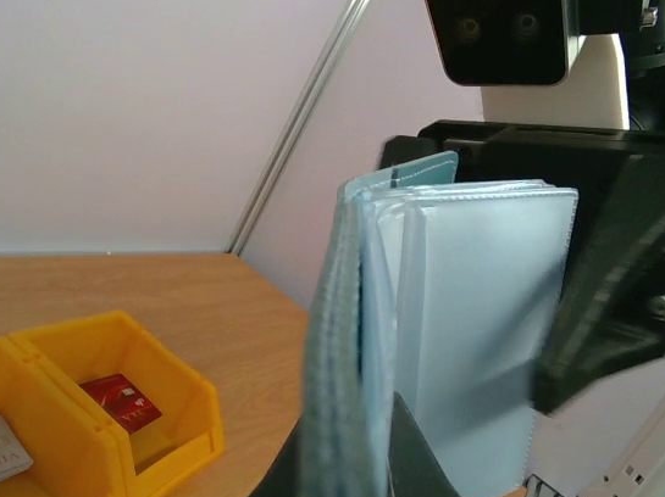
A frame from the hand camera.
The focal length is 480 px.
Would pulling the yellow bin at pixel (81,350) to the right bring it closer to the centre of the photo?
yes
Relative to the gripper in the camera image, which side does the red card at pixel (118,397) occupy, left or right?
left
